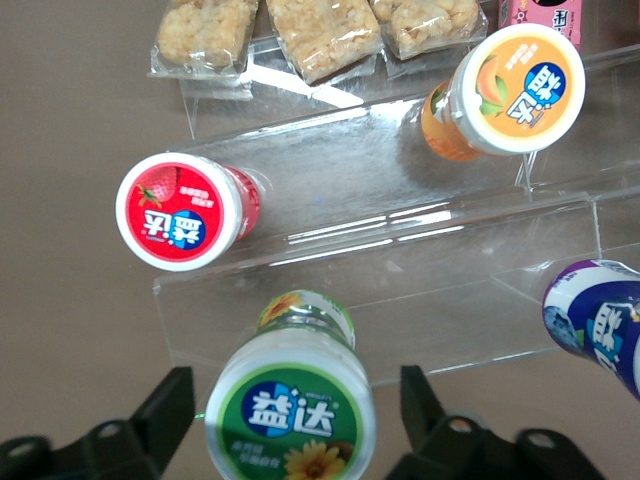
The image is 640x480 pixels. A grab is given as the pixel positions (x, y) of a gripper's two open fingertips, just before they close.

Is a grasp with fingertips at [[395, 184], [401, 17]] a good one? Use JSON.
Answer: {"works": false, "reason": "misses"}

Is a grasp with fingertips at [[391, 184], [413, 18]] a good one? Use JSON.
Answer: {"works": false, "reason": "misses"}

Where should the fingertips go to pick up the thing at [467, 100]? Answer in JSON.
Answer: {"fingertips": [[460, 37], [526, 172]]}

